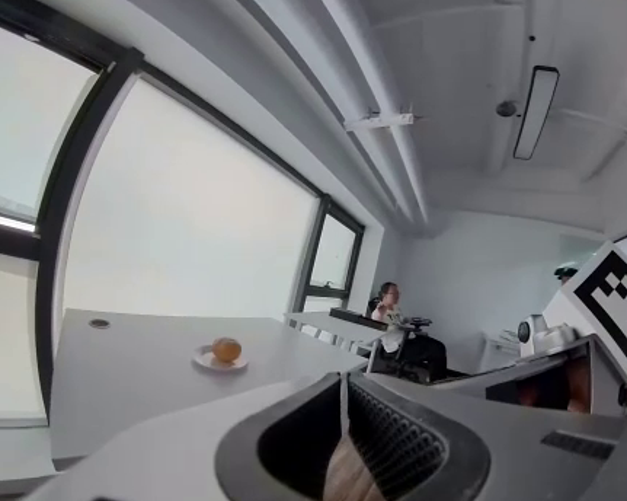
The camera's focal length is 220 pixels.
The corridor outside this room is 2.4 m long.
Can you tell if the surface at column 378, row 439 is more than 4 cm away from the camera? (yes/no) yes
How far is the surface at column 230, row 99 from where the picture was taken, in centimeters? 97.8 cm
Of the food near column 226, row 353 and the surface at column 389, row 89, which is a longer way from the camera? the surface at column 389, row 89
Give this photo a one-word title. Workspace
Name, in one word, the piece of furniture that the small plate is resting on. Table
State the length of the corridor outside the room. The corridor is 2.4 m long.
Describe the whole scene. A wide-angle view shows a room with pale walls, large dark-framed windows and pipes along the ceiling. A round orange-brown item sits on a small white plate on a pale table, and a person is seated in the background. Dark gripper parts fill the bottom of the view, and part of a black-and-white patterned marker board shows at the right edge.
